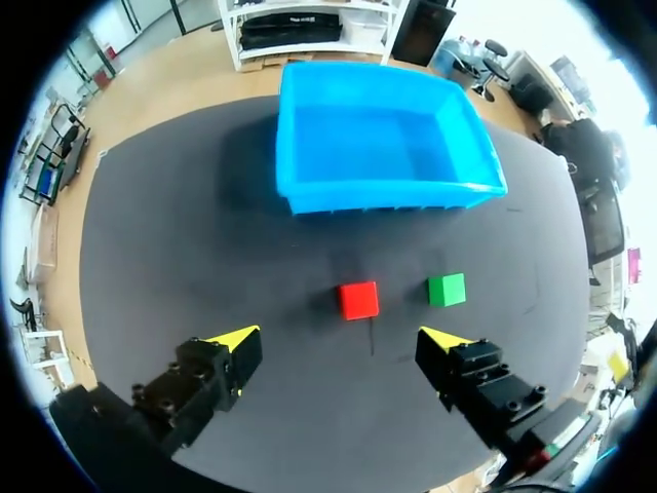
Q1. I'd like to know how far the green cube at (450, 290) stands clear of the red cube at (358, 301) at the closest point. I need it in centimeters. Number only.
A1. 6.5

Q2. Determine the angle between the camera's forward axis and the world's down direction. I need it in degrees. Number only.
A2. 11

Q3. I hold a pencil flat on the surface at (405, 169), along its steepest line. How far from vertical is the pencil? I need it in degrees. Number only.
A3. 90

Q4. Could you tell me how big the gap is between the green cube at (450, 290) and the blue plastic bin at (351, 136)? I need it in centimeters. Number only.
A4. 7.0

